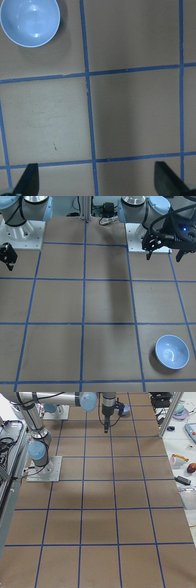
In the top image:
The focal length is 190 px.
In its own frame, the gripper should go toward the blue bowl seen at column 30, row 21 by 0.138 m left and 0.212 m up.
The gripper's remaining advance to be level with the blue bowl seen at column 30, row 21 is 0.330 m.
